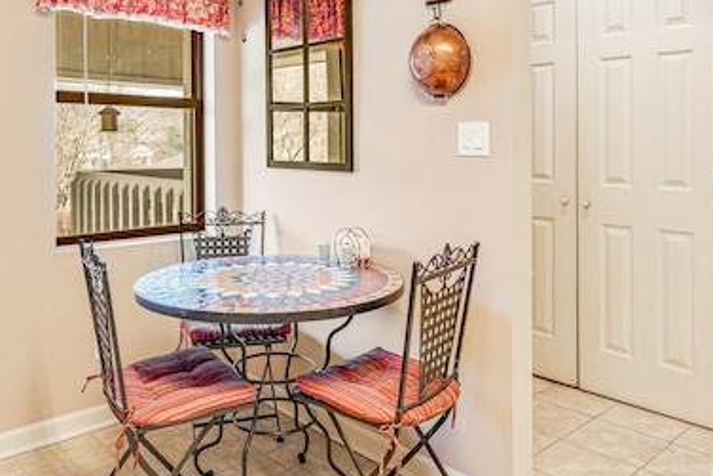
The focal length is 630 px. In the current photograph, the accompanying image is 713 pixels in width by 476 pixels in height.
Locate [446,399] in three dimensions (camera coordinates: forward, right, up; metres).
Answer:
(2.22, 0.29, -0.53)

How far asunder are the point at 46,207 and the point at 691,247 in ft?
9.92

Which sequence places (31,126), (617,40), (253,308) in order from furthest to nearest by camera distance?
(617,40)
(31,126)
(253,308)

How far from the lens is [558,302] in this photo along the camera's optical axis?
366 cm

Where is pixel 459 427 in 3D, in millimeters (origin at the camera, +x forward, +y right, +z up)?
(2511, 380, -706)

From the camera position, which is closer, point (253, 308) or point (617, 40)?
point (253, 308)

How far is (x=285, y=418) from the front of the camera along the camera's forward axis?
10.4ft

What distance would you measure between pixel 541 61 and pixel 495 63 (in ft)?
4.79

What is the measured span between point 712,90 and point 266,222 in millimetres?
2223

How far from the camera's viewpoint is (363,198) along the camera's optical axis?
280 centimetres

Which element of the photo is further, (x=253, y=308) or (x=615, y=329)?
(x=615, y=329)

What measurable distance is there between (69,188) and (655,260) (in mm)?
2902

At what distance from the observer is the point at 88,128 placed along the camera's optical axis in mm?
2979

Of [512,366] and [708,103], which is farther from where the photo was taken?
[708,103]

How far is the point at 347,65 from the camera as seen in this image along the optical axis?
275cm

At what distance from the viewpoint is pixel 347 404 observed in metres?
2.10

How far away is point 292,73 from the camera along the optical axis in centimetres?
306

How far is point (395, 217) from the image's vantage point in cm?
267

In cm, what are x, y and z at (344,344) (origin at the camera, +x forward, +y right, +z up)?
(296, -7, -48)

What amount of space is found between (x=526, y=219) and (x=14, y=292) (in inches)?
85.5

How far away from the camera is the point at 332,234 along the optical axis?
296 cm

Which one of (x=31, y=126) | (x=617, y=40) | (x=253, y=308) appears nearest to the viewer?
(x=253, y=308)

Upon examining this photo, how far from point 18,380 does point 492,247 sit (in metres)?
2.12
